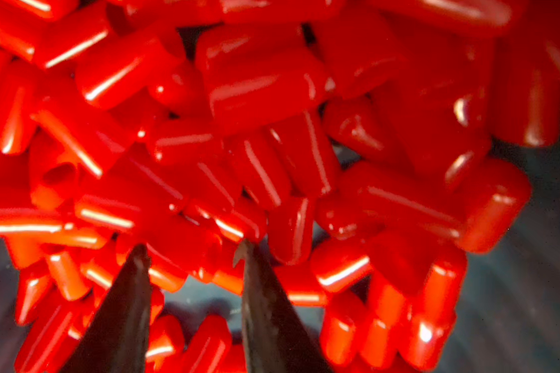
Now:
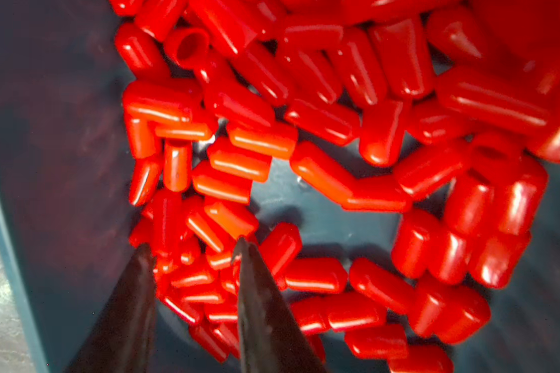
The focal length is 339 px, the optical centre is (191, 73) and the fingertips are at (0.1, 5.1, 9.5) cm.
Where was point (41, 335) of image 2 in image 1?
out of view
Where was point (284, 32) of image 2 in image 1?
[155, 145]
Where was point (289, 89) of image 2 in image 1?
[182, 195]
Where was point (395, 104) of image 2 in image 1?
[300, 201]
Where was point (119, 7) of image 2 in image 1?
out of view
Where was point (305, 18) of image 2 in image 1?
[180, 126]
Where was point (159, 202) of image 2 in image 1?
[54, 317]
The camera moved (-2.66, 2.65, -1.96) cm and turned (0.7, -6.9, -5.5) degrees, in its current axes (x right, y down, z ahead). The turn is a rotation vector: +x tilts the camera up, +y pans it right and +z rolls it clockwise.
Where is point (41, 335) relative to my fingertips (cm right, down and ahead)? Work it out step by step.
Same point in image 1: out of view, so can't triangulate
Depth ≈ 10.6 cm
Right of the camera ≈ -4.7 cm
Down from the camera ≈ 7.7 cm
Offset = (right, down, depth) - fingertips = (-4.7, 7.7, 10.6) - (0.1, 5.1, 9.5) = (-4.8, 2.6, 1.1) cm
Would the fingertips close on that exact spot? no
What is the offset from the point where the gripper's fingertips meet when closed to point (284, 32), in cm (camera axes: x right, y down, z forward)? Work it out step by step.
Same point in image 1: (155, 145)
Lens distortion: small
With the camera's turn undone = (155, 145) rotated by (-0.7, 6.9, 5.5) degrees = (189, 147)
Shift in y = 147 - 32 = 115 px
Pixels from centre = 147 - 73 = 74 px
Depth = (focal length × move down - pixels from centre × move ahead) / shift = (339 × 2.65 - 74 × (-1.96)) / 115 = (898.35 - (-145.04)) / 115 = 1043.39 / 115 = 9.1 cm
Right of the camera = (x - centre x) × depth / focal length = (284 - 191) × 9.1 / 339 = 2.5 cm
Down from the camera = (y - centre y) × depth / focal length = (32 - 73) × 9.1 / 339 = -1.1 cm
Offset = (right, down, depth) - fingertips = (2.5, -1.1, 9.1) - (0.1, 5.1, 9.5) = (2.4, -6.2, -0.4) cm
Would the fingertips close on that exact spot? no
